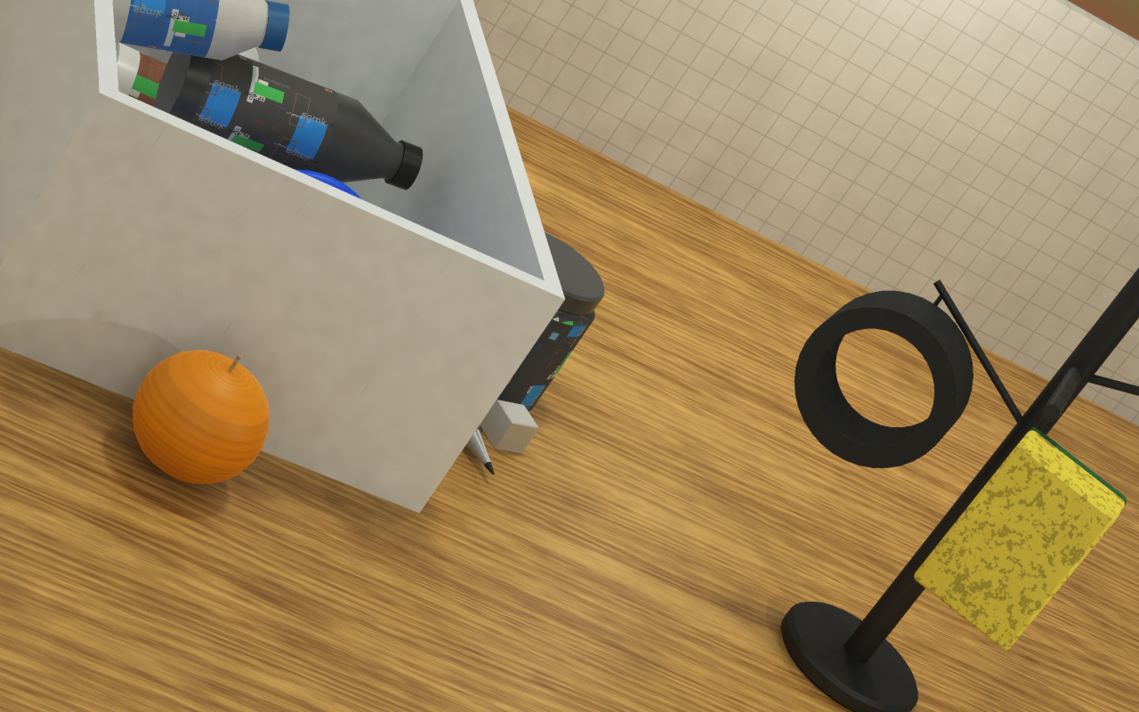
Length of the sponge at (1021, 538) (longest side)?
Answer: It's 0.11m long.
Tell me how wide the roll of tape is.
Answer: It's about 0.11m across.
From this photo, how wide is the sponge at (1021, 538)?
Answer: roughly 0.07m
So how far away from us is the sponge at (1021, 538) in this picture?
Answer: I'd estimate 1.56m.
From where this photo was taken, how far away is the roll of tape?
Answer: It's about 1.79m away.
